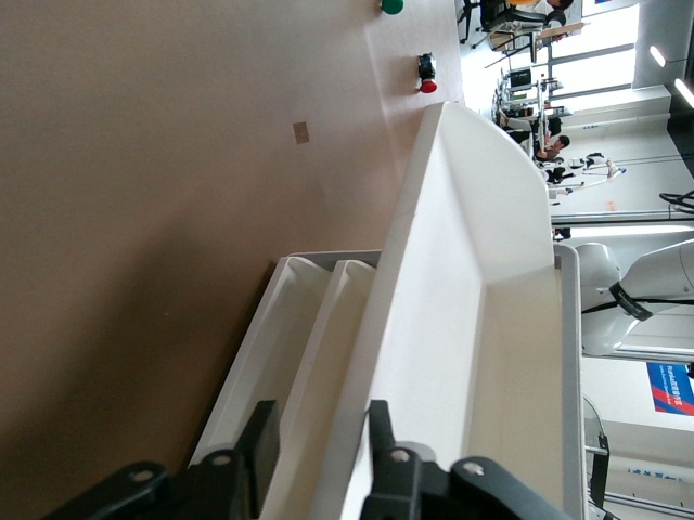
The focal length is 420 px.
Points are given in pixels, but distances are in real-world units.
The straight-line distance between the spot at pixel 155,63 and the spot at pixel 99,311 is 19.2 centimetres.
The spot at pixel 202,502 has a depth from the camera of 9.2 centimetres.
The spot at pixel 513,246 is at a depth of 32.4 centimetres.
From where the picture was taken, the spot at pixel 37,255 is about 24.5 centimetres away.
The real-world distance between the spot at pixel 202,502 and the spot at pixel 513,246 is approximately 28.8 centimetres.
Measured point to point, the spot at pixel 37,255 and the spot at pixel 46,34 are 13.4 centimetres apart.
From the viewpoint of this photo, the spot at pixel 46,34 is 25.2 centimetres away.
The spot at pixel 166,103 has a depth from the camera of 32.8 centimetres.
